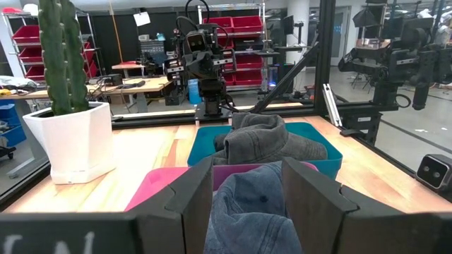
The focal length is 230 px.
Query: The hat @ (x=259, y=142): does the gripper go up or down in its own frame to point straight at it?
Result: You'd move down.
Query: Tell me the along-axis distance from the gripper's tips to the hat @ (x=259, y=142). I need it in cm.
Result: Roughly 24.4 centimetres.
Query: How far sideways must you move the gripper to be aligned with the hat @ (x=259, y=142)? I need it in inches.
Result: Probably 1.6 inches to the right.
